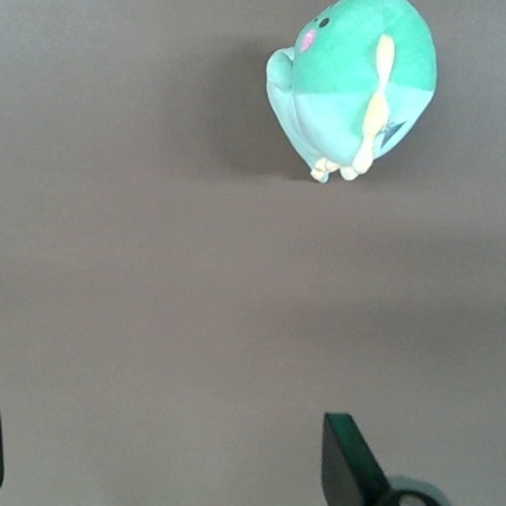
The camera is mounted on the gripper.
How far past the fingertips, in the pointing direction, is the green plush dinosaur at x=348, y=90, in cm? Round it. 23
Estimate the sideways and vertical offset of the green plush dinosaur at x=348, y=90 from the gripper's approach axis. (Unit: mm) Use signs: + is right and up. [113, 128]
